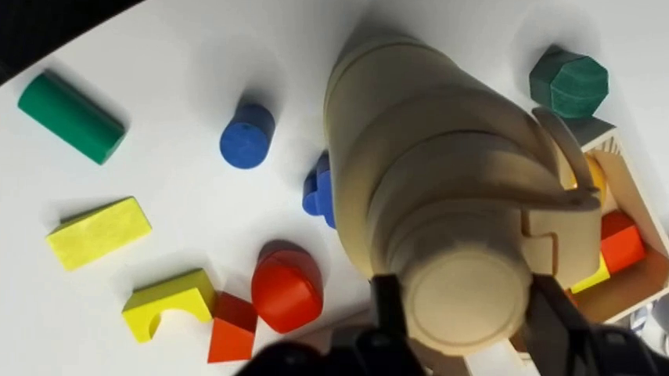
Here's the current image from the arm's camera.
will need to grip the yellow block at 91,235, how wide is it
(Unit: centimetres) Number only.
3.3

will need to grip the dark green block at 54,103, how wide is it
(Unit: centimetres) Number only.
3.1

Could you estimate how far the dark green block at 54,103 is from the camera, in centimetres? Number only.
37.3

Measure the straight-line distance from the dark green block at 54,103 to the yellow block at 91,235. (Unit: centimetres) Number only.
10.1

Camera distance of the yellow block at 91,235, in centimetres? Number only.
42.8

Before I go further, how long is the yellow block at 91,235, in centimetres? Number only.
7.0

